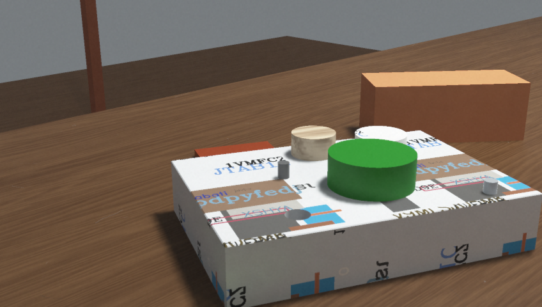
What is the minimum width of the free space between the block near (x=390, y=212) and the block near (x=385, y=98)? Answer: 6.6 centimetres.
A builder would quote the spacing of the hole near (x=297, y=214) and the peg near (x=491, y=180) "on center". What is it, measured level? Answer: 10.5 centimetres.
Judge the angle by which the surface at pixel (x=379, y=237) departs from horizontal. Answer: 90°.
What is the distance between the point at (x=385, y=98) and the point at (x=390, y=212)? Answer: 20.2 centimetres.
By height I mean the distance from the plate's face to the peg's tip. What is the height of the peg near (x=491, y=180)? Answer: 0.7 centimetres.
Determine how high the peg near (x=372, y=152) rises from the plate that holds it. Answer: 1.8 centimetres.
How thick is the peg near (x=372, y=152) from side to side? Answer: 4.7 centimetres.
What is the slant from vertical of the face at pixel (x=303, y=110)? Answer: 90°.
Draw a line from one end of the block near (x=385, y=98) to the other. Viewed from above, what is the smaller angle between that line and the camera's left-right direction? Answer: 5°.
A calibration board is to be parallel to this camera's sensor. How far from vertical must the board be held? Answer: 19°.
